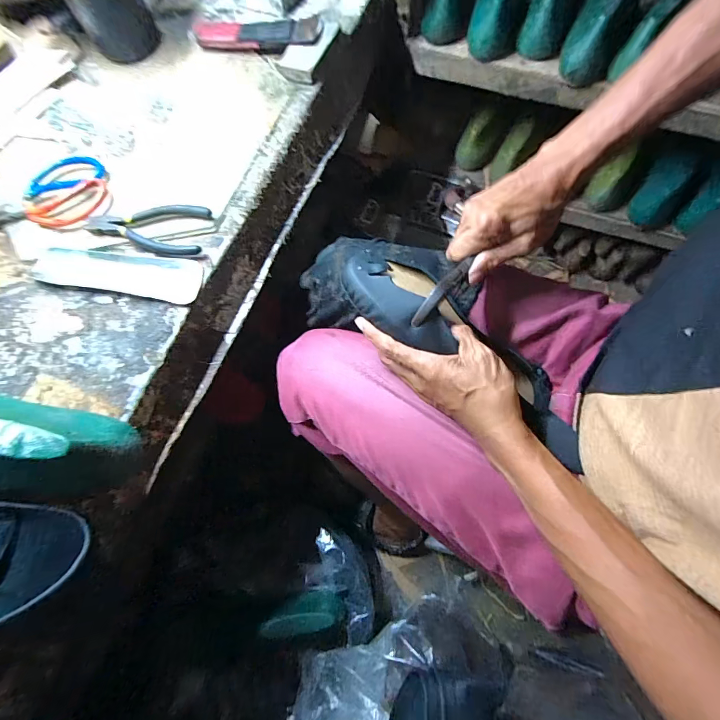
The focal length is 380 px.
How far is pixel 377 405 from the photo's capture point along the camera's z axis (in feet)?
1.367

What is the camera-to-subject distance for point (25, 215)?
0.470 metres

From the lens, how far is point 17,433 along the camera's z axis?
0.289 m

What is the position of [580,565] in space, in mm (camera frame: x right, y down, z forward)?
(166, 155, 288)

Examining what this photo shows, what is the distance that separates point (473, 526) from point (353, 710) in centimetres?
42.2

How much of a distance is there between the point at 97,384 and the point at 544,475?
44.2 centimetres

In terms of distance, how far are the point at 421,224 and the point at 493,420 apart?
659 mm

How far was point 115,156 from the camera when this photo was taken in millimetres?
501

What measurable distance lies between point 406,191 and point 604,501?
0.742 m

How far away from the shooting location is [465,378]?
361 mm

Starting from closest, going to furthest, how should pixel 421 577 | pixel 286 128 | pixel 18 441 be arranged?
1. pixel 18 441
2. pixel 286 128
3. pixel 421 577

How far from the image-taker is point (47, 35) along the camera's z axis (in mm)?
574

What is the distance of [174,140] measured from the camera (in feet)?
1.675

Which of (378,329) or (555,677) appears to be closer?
(378,329)

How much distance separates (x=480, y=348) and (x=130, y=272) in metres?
0.388

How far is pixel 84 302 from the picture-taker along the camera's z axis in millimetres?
433

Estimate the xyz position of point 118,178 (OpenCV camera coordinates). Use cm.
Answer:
(-31.3, -23.5, 49.3)

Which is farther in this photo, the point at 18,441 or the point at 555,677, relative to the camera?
the point at 555,677

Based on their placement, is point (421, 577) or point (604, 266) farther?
point (604, 266)

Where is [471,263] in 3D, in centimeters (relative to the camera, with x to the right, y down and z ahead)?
(11.6, -10.1, 39.7)

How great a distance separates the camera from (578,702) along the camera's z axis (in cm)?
56.6

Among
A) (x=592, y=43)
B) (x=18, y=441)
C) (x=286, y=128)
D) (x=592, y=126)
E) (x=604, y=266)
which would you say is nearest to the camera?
(x=18, y=441)

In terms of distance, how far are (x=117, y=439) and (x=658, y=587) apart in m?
0.429
